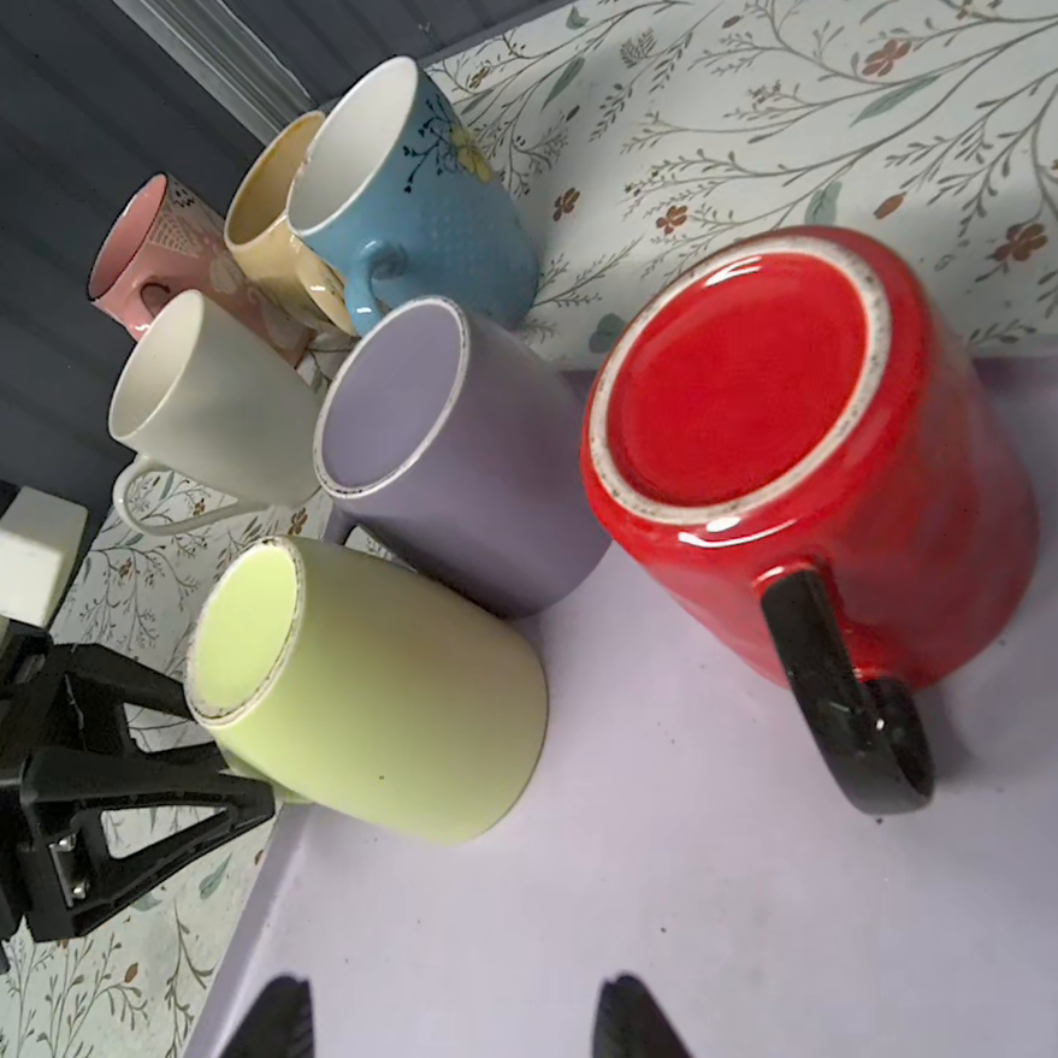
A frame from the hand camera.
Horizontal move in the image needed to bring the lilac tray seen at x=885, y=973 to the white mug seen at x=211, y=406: left.
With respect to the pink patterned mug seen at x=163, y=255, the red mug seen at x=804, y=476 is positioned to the right in the frame.
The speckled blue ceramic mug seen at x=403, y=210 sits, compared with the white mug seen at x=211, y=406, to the right in the photo.
